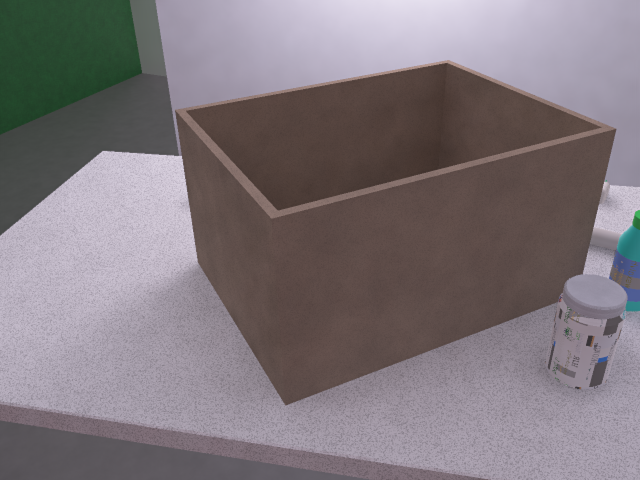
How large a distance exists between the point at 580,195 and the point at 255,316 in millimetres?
382

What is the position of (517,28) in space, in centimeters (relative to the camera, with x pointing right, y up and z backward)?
(39.4, 42.2, -127.5)

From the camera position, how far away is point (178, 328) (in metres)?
0.762

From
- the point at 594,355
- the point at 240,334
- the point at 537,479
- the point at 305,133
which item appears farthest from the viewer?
the point at 305,133

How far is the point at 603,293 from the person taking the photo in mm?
621

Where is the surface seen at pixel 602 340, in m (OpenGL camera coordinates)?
(0.274, -0.097, -0.619)

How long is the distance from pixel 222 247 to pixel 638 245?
0.473 metres

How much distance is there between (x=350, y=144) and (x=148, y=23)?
4.100m

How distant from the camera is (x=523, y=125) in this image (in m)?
0.796

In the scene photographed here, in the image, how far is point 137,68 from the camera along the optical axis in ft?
15.510

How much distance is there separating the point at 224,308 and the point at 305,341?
0.200m

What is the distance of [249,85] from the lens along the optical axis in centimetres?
145.6

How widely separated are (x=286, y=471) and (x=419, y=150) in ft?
3.572

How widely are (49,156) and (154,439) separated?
3226mm

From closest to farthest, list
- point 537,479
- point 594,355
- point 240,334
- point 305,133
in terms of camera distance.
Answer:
point 537,479, point 594,355, point 240,334, point 305,133

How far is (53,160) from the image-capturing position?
3.467m

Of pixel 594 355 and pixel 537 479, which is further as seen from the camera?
pixel 594 355

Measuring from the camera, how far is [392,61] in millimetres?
1360

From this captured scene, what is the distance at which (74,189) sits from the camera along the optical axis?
1.083m

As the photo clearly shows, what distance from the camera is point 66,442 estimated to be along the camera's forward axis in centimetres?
180.9

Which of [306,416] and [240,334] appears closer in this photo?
[306,416]

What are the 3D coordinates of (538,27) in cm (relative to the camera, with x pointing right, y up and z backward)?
(43.2, 42.1, -126.6)

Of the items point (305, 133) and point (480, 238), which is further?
point (305, 133)
